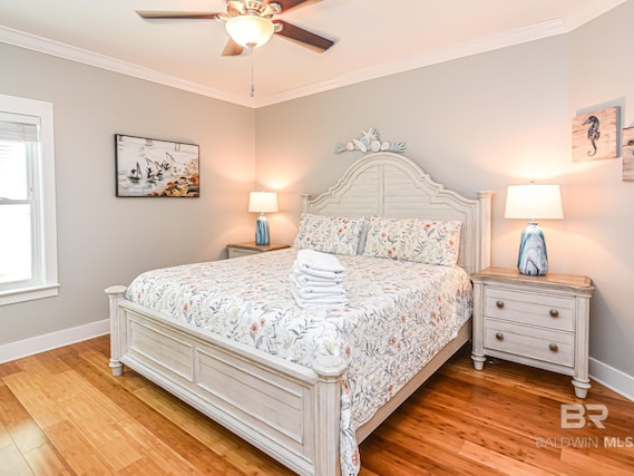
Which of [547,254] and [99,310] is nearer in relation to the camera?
[547,254]

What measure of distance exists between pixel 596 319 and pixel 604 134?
1.28m

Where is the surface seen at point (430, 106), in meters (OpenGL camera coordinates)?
(1.05, 1.22, -3.46)

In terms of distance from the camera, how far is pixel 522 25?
9.31ft

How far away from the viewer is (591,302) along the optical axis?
2709 millimetres

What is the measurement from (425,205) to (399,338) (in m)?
1.72

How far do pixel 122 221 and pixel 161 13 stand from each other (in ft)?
7.07

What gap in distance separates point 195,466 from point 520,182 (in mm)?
2972

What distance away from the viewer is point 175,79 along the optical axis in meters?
3.92

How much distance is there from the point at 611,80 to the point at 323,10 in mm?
1962

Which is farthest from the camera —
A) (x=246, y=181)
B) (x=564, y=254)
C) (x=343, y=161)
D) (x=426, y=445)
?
(x=246, y=181)

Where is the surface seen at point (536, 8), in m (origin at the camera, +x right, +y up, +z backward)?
(1.51, 1.58, -2.59)

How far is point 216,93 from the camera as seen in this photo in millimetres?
4354

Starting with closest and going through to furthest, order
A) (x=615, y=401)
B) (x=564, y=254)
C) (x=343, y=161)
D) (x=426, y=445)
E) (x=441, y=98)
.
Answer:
(x=426, y=445), (x=615, y=401), (x=564, y=254), (x=441, y=98), (x=343, y=161)

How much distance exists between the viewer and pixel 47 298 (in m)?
3.15

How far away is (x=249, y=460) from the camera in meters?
1.81

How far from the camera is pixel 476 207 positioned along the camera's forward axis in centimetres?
313

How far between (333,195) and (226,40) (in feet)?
5.85

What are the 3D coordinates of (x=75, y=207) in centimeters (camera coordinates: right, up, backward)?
(-214, 27, -328)

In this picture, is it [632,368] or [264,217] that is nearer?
[632,368]

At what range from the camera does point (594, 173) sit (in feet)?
8.65

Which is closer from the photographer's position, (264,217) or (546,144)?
(546,144)

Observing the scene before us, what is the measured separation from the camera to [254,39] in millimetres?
2129
